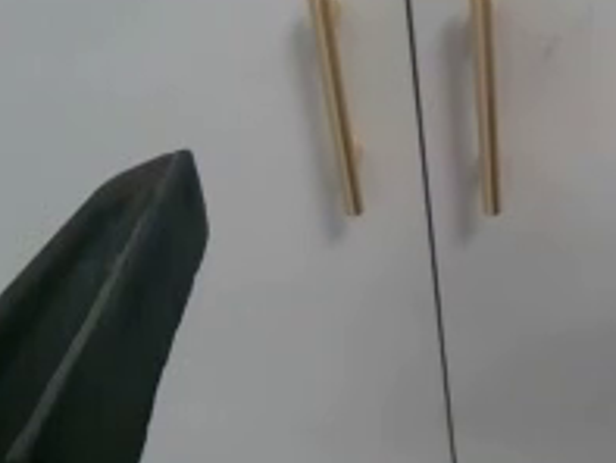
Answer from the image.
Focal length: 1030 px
Depth to the cabinet doors @ (411, 251), please. Roughly is fine.
Answer:
~54 cm
Tell me if point (551, 298) is beyond 140 cm from the camera. Yes or no?
Answer:
no
distance from camera to point (311, 170)? Roughly is fine.
Answer:
~52 cm
Estimate the extra distance from the camera to point (392, 376) compared with point (467, 70). Roughly is fine.
Answer:
~15 cm
Can you estimate how far the cabinet doors @ (411, 251) is from point (295, 217)? Roughly is fine.
Answer:
~6 cm
